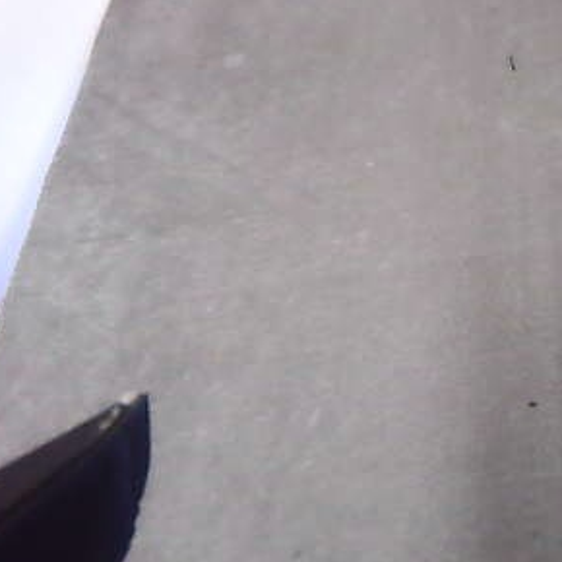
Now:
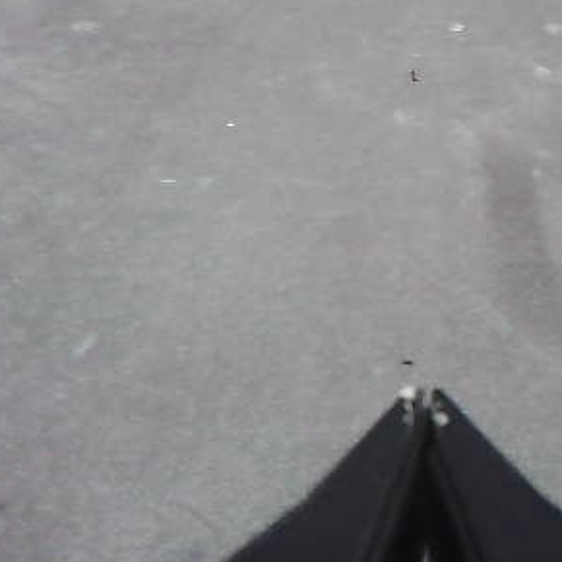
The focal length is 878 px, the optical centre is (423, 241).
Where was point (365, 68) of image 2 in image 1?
[469, 62]
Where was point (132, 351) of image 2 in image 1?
[345, 418]
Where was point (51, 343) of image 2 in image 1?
[293, 419]
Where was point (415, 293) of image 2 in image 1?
[533, 333]
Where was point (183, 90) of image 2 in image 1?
[326, 126]
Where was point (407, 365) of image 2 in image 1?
[533, 406]
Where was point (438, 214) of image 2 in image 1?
[545, 240]
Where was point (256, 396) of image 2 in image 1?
[432, 448]
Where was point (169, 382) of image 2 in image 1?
[374, 443]
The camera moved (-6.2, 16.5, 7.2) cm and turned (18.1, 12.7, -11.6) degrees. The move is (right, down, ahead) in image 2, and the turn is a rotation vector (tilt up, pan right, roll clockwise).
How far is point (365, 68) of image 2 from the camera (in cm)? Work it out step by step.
Same point in image 1: (469, 62)
Lens distortion: small
With the camera's turn undone = (469, 62) rotated by (-18.1, -12.7, 11.6) degrees = (280, 334)
Parallax in y = 334 - 68 = 266 px
Pixels from centre = 334 - 241 = 93 px
Depth = (focal length · move down - pixels from centre · move ahead) / parallax = (878 · 16.5 - 93 · 7.2) / 266 = (14487 - 669.6) / 266 = 13817.4 / 266 = 51.9 cm
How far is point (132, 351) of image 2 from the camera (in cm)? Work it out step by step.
Same point in image 1: (345, 418)
Lens distortion: small
With the camera's turn undone = (345, 418) rotated by (-18.1, -12.7, 11.6) degrees = (45, 710)
Parallax in y = 710 - 351 = 359 px
Pixels from centre = 710 - 241 = 469 px
Depth = (focal length · move down - pixels from centre · move ahead) / parallax = (878 · 16.5 - 469 · 7.2) / 359 = (14487 - 3376.8) / 359 = 11110.2 / 359 = 30.9 cm
